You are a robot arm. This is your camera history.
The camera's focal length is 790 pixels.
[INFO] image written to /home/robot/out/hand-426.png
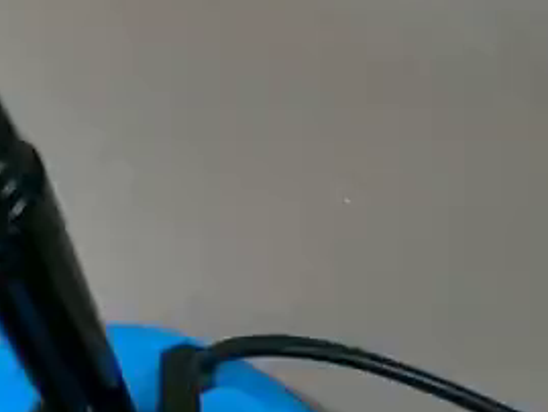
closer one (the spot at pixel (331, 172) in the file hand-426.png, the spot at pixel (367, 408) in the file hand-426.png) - the spot at pixel (367, 408) in the file hand-426.png
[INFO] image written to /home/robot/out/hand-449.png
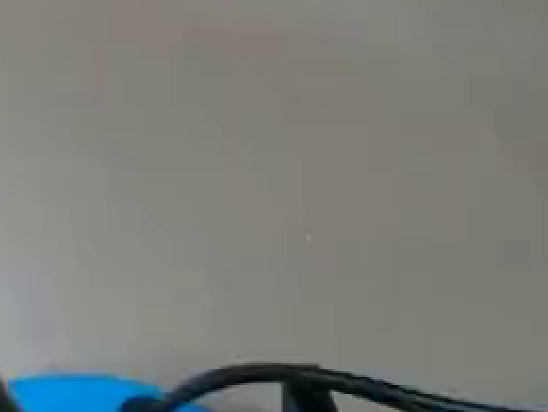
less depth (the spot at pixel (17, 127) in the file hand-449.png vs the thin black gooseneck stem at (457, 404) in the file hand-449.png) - the thin black gooseneck stem at (457, 404) in the file hand-449.png
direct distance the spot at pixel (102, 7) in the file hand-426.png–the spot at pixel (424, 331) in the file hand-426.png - 14.8 centimeters
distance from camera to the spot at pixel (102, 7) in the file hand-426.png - 26.3 centimeters
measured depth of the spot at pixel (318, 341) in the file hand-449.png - 21.1 centimeters
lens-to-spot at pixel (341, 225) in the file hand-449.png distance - 22.6 centimeters
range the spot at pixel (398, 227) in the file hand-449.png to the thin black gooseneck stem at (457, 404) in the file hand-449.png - 4.9 centimeters
